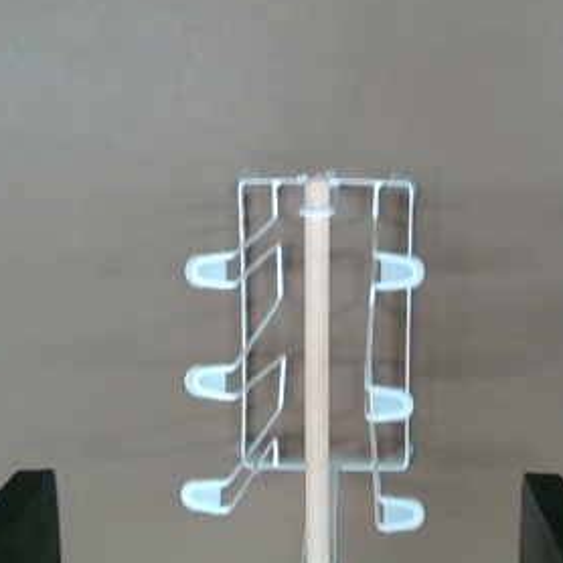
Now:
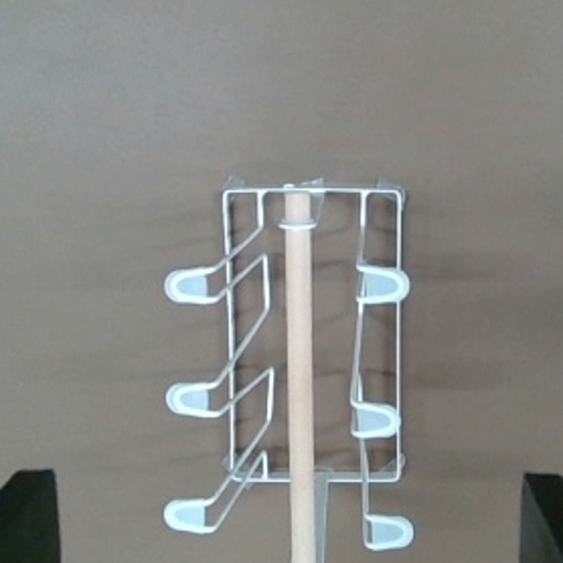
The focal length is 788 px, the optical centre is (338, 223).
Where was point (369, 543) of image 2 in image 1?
[381, 525]
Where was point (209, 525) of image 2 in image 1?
[225, 505]
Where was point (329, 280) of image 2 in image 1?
[341, 270]
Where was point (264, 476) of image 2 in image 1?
[274, 464]
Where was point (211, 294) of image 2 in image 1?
[230, 279]
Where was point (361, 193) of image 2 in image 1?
[374, 185]
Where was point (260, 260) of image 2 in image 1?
[274, 250]
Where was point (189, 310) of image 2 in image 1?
[207, 296]
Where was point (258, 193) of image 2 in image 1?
[272, 184]
